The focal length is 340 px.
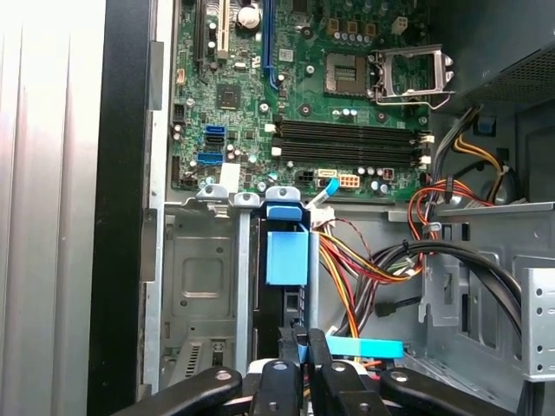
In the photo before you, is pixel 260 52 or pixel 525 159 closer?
pixel 260 52

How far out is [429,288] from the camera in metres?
0.285

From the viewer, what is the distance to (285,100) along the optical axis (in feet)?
1.036

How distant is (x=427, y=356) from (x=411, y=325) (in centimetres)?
3.1

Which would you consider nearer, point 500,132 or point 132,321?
point 132,321

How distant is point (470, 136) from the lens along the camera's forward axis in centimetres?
35.3

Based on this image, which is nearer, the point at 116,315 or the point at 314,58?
the point at 116,315

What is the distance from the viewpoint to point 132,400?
0.141 m

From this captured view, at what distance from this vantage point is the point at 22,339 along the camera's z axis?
0.293m

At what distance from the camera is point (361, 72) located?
326 mm

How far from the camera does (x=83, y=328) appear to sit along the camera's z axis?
30.1 centimetres

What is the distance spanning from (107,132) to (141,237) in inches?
1.82

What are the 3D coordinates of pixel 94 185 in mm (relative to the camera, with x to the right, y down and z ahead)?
(-165, -25, 307)

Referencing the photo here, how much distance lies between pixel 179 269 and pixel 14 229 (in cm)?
14.7

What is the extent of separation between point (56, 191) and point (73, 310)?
0.107 m

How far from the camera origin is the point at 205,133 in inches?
11.88

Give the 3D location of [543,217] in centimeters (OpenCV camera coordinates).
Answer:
(16.5, 0.3, 21.0)

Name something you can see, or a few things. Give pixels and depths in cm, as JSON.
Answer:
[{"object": "case wall", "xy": [126, 209], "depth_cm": 14.3}, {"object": "disk", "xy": [286, 261], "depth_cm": 16.9}]
